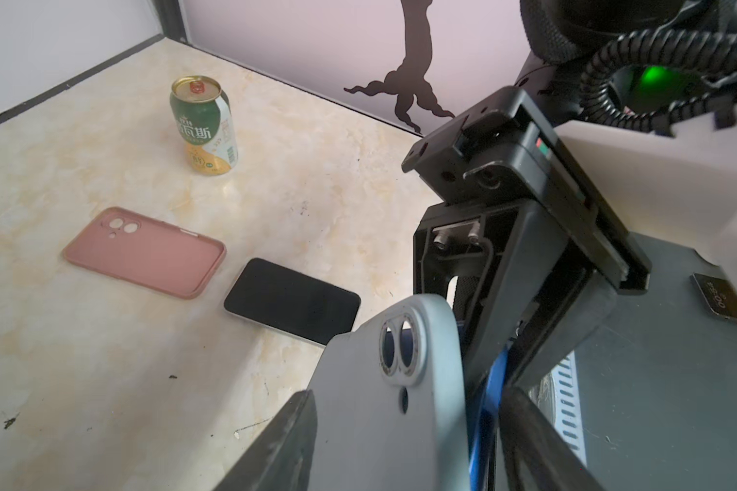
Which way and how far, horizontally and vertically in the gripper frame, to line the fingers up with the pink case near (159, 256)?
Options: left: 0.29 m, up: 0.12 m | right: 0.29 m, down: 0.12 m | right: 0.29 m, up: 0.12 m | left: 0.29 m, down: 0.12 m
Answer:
left: 0.29 m, down: 0.12 m
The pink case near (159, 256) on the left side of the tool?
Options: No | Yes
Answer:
Yes
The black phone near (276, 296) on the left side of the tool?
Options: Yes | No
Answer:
Yes
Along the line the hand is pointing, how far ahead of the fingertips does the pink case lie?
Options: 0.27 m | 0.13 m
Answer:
0.27 m
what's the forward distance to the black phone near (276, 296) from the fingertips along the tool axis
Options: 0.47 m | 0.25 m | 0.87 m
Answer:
0.25 m
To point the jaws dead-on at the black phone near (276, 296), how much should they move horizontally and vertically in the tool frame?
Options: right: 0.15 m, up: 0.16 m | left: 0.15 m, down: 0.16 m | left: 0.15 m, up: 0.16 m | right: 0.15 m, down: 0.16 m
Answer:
left: 0.15 m, down: 0.16 m
